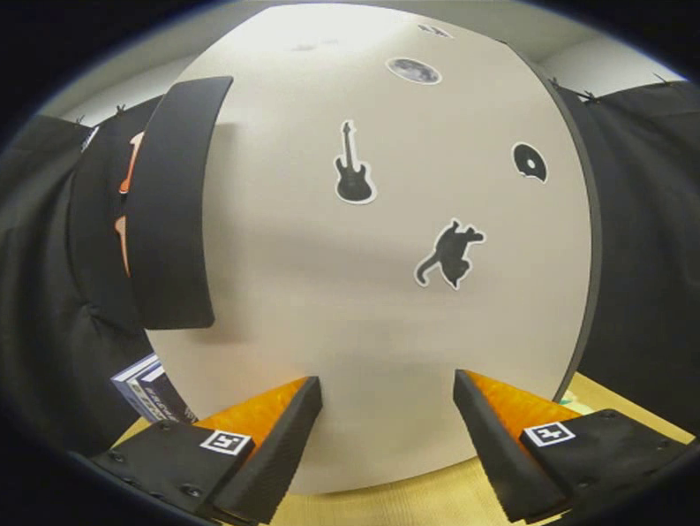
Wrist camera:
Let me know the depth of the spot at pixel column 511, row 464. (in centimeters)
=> 5.7
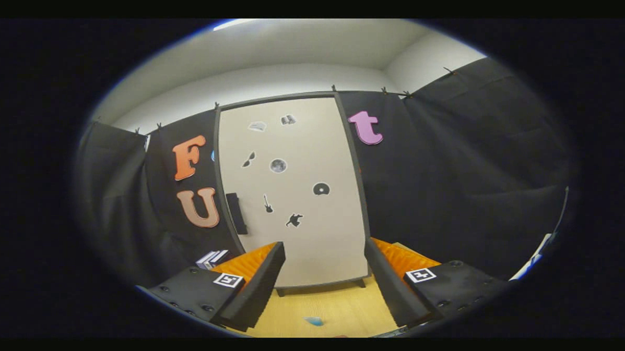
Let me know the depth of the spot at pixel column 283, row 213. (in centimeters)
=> 45.4
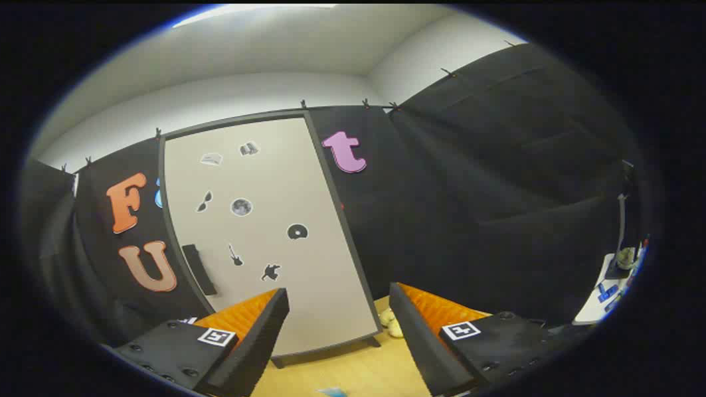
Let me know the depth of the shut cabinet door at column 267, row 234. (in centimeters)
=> 43.7
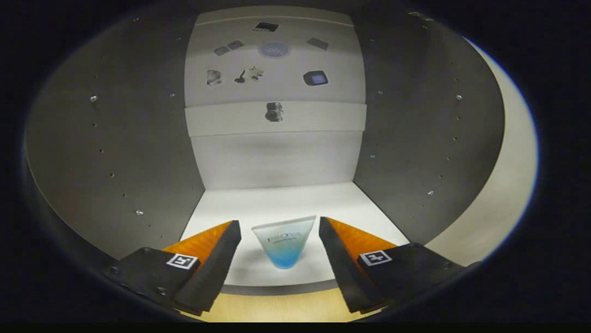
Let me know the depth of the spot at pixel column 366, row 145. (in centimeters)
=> 39.1
